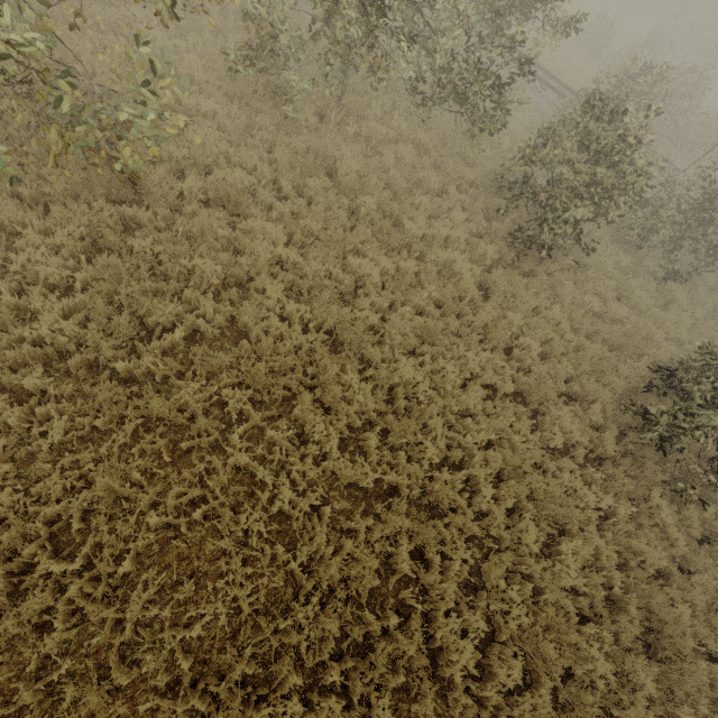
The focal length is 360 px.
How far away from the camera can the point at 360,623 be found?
16.0 ft

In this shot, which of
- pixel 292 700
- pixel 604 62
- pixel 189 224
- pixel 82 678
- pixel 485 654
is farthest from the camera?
pixel 604 62

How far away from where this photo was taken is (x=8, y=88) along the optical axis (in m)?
6.18

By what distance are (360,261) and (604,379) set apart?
6365 mm

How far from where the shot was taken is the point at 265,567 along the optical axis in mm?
4598

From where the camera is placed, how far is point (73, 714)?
11.8 ft

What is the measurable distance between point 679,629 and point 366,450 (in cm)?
592

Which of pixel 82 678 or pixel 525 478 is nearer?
pixel 82 678

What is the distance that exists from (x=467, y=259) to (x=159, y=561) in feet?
26.0

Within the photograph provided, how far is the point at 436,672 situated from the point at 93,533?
484cm

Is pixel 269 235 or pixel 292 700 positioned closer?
pixel 292 700

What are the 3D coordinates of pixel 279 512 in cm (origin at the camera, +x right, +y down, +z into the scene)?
(-113, 219, 514)

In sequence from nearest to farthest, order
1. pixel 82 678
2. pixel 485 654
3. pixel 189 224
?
pixel 82 678 → pixel 485 654 → pixel 189 224

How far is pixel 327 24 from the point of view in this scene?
730 centimetres

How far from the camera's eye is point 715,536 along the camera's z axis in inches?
325

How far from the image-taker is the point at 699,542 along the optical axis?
315 inches

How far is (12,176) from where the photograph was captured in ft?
15.4

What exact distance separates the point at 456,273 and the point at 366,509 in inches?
230

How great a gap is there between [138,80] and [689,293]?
17085mm

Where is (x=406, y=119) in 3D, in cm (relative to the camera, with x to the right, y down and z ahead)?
(151, -759, 1138)

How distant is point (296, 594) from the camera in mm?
4770

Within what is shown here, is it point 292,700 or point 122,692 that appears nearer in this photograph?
point 122,692

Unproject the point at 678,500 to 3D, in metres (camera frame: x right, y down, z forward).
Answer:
(7.11, 3.16, 8.00)
